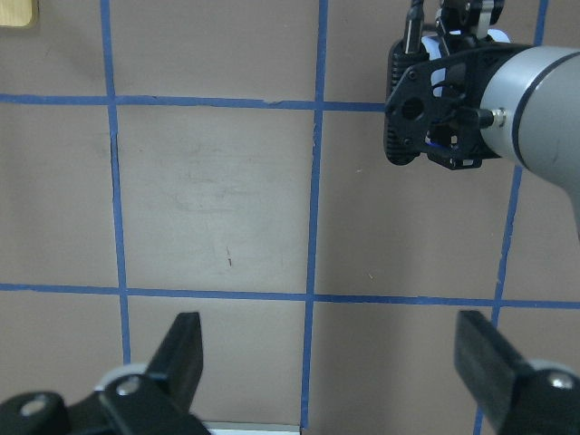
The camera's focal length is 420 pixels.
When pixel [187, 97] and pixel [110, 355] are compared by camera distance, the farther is pixel [110, 355].
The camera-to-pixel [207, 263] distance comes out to 21.0 inches.
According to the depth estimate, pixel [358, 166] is 19.8 inches from the camera.
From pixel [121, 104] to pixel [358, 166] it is 11.1 inches.
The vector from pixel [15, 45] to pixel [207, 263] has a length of 12.9 inches.
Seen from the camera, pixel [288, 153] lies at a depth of 19.7 inches.
